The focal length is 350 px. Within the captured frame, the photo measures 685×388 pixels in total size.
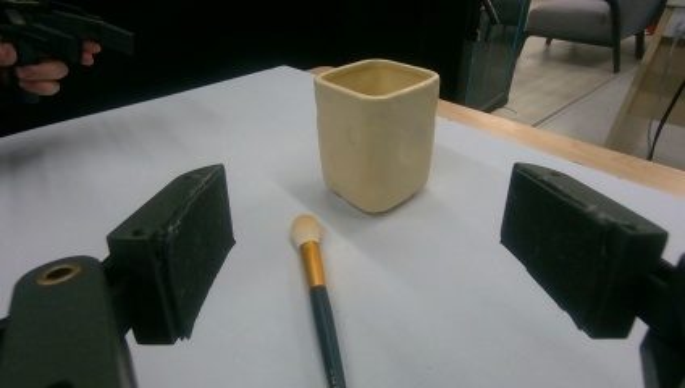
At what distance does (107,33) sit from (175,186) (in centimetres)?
43.2

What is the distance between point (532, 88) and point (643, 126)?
3.825 ft

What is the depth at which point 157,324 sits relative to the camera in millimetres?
69

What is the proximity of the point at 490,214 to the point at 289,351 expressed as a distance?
8.08 inches

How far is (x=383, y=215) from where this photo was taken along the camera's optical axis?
0.32m

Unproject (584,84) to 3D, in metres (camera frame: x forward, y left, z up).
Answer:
(2.559, -1.778, 0.799)

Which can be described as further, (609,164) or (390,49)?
(390,49)

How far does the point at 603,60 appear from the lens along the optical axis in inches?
119.61

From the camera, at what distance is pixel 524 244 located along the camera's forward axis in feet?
0.29

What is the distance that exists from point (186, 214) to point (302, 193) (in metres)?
0.28

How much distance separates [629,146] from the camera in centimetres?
151.2

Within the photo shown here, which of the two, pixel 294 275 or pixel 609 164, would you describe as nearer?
pixel 294 275

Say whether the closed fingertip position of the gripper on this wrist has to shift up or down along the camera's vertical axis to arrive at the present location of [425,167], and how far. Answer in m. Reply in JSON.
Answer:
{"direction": "up", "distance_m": 0.030}

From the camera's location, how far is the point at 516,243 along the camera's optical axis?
9.0 centimetres

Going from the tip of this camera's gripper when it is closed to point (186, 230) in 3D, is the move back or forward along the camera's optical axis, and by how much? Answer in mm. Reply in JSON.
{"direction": "back", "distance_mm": 38}

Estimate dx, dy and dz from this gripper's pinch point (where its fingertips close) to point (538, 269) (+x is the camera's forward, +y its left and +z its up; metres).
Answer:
(-0.029, -0.038, -0.011)

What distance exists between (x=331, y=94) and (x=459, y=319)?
0.607 feet

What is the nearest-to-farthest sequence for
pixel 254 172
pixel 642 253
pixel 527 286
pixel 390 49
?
1. pixel 642 253
2. pixel 527 286
3. pixel 254 172
4. pixel 390 49

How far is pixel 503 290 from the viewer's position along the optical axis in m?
0.24

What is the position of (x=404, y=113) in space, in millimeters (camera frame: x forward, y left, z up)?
(264, -47, 60)

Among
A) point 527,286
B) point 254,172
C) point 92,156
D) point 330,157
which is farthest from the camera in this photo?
point 92,156

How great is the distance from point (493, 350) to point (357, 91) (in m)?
0.24

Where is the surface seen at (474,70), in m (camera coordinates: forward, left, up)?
(1.704, -0.644, 0.600)

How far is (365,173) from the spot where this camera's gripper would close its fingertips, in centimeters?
17.5

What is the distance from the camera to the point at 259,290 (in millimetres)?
252

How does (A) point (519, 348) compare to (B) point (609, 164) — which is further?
(B) point (609, 164)

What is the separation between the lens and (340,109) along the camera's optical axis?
27.3 cm
